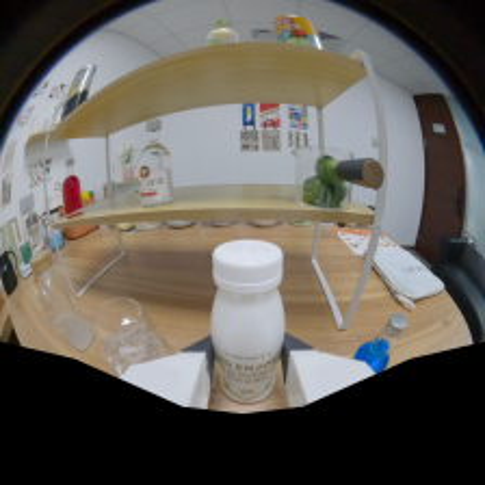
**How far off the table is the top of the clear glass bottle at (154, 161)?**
About 0.226 m

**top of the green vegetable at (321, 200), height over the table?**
About 0.180 m

